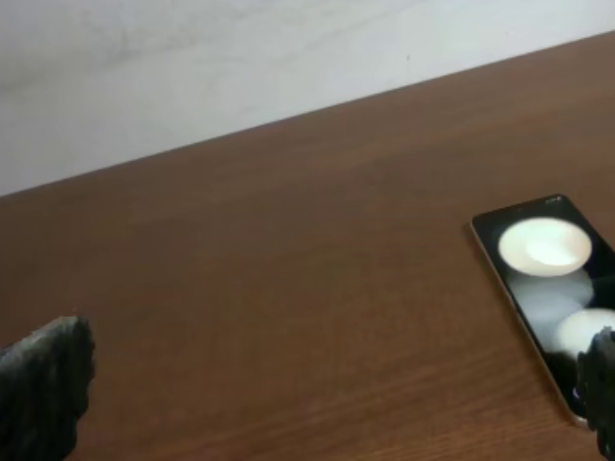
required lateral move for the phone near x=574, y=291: Right
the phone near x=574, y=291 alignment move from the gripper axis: 13.2 cm right and 12.9 cm down
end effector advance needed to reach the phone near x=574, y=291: 17.5 cm
